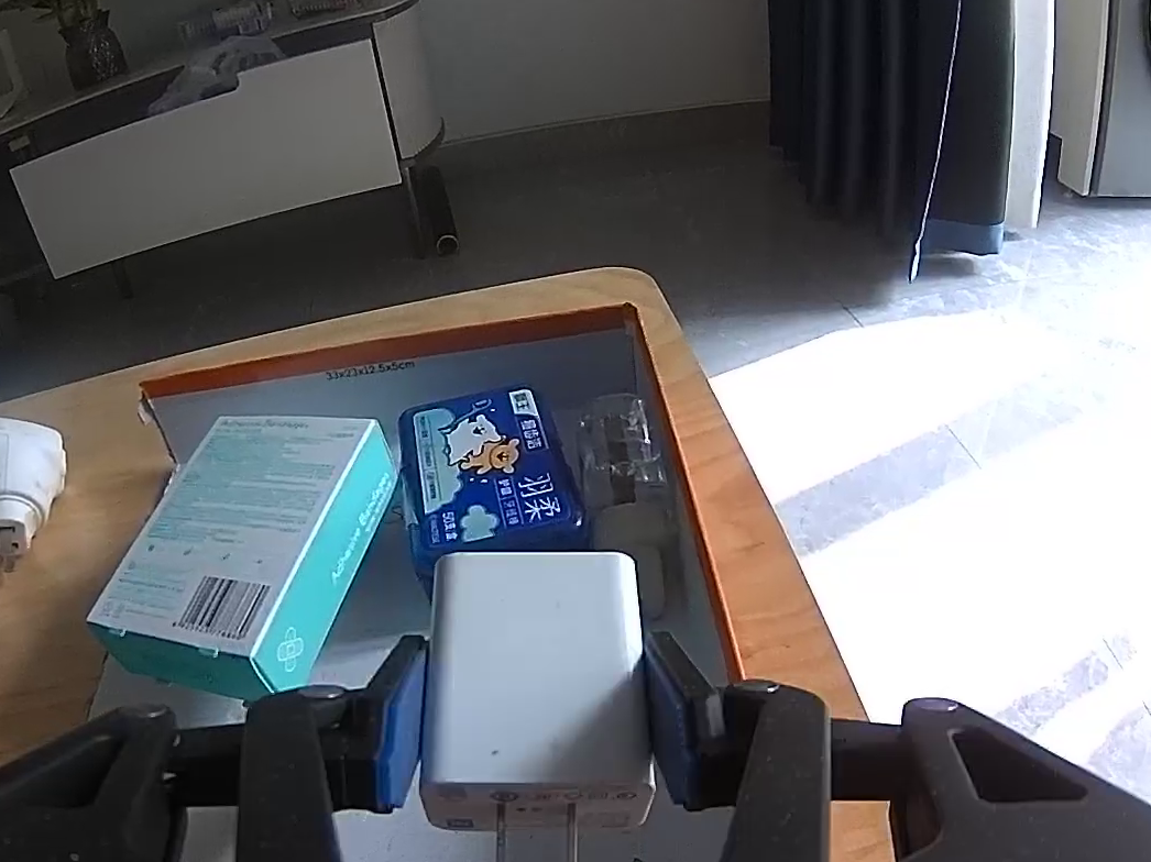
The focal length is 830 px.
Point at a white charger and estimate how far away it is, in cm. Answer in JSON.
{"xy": [534, 661], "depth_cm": 12.3}
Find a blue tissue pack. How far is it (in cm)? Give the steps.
Location: (484, 467)
Edge pixels: (405, 505), (564, 458)
Size in the image = √((564 − 405)² + (505 − 458)²) = 166 px
Physical size ≈ 5.6 cm
Distance = focal length × physical size / size in the image = 830 × 5.6 / 166 = 28.0 cm
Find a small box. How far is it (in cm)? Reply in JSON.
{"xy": [228, 592], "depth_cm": 22.3}
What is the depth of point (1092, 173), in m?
1.193
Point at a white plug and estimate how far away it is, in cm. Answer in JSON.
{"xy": [8, 463], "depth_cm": 32.7}
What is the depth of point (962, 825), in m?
0.061
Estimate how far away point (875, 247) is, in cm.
117.7
